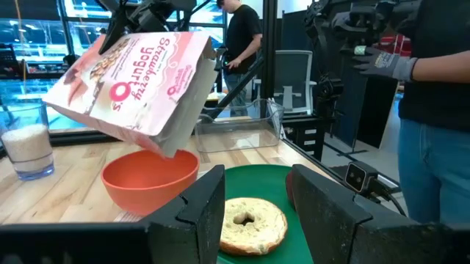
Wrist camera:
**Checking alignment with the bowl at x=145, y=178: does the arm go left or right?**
Left.

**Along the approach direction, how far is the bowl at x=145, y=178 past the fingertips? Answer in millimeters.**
281 mm.

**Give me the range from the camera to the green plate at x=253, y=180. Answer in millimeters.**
449 mm.

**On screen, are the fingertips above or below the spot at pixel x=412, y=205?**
Above.

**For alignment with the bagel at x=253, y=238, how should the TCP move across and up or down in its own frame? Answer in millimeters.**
Right by 10 mm; down by 166 mm.

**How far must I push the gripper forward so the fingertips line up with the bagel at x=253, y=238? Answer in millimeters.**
135 mm.

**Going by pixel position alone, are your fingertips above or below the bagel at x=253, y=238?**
Above.

